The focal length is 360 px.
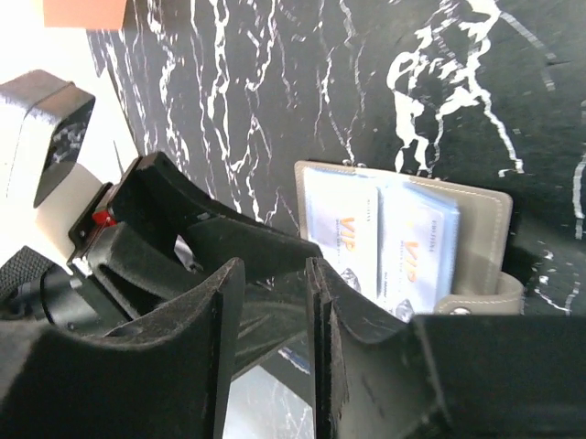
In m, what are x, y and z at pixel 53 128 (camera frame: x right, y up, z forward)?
(-0.087, 0.034, 0.129)

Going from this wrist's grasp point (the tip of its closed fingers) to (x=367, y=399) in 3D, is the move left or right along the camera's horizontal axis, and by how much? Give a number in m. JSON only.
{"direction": "right", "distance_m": 0.020}

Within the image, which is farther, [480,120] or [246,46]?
[246,46]

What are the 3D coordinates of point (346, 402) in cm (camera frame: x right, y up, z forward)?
(0.9, -3.2, 6.3)

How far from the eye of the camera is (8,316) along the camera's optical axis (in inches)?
6.99

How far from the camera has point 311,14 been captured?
23.6 centimetres

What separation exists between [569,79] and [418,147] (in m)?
0.075

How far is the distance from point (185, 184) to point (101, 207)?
5.2 cm

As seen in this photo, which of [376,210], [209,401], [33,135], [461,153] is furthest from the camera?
[376,210]

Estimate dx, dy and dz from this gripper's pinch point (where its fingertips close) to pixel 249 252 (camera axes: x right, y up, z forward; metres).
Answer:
(-0.019, -0.002, 0.076)

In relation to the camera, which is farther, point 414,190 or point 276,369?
point 276,369

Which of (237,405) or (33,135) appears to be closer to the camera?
(33,135)

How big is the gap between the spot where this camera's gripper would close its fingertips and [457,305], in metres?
0.090

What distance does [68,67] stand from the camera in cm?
57.8

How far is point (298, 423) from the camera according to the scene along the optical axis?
0.430 m

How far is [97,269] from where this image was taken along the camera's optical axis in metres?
0.143

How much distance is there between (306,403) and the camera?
400 millimetres

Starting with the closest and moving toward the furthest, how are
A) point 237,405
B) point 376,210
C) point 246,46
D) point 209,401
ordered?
1. point 209,401
2. point 376,210
3. point 246,46
4. point 237,405

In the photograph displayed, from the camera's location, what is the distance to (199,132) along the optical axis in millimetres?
394

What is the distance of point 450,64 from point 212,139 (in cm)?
25.5

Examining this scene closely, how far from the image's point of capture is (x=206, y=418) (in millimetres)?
78

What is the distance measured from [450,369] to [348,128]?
0.225 m

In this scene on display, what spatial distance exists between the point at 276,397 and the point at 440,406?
468 mm

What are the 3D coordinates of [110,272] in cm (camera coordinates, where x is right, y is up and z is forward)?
(-7.6, -2.0, 14.9)

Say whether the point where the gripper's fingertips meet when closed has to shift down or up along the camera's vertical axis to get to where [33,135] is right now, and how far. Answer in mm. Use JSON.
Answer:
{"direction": "up", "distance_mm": 49}

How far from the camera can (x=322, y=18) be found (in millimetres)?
231

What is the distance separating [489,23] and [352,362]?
0.178m
